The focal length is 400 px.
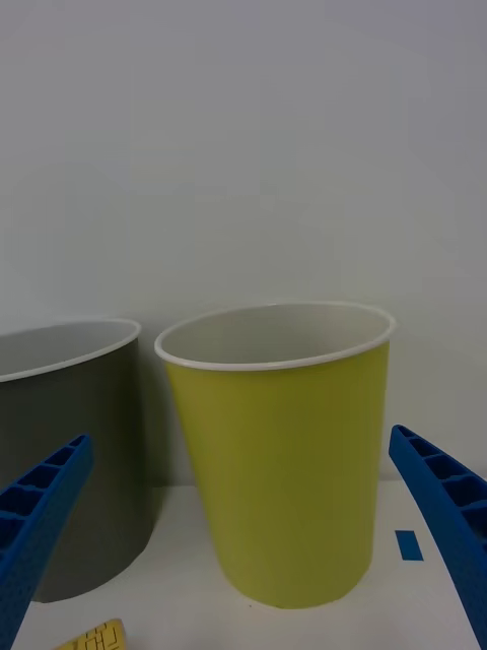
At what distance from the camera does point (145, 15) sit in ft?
1.287

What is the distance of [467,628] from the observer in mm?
303

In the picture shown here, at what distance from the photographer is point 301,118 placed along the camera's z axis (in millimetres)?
395

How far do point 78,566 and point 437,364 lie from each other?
1.380 feet

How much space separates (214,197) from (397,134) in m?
0.192

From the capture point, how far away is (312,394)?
260 millimetres

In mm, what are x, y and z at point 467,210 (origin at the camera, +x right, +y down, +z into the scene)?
(225, -115, 395)

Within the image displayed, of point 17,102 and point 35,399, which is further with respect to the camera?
point 17,102

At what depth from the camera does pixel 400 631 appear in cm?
30.4

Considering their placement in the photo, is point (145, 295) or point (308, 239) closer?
point (308, 239)

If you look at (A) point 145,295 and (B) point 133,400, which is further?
(A) point 145,295

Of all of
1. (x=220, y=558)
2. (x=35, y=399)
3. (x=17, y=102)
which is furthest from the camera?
(x=17, y=102)

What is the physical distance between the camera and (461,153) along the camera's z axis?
1.255 ft

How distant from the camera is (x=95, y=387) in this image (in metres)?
0.330

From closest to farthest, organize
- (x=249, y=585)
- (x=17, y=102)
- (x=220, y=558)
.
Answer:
1. (x=249, y=585)
2. (x=220, y=558)
3. (x=17, y=102)

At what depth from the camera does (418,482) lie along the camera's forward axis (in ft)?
0.395

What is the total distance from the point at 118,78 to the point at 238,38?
0.132m

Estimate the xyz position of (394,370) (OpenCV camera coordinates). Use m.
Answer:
(0.173, 0.050, 0.451)

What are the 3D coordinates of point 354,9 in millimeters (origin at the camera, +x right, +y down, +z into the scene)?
(105, -295, 367)

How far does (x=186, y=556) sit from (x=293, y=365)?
10.68 inches

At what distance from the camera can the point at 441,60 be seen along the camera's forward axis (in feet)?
1.205

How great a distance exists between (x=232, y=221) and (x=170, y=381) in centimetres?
19.9

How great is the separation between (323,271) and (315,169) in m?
0.105
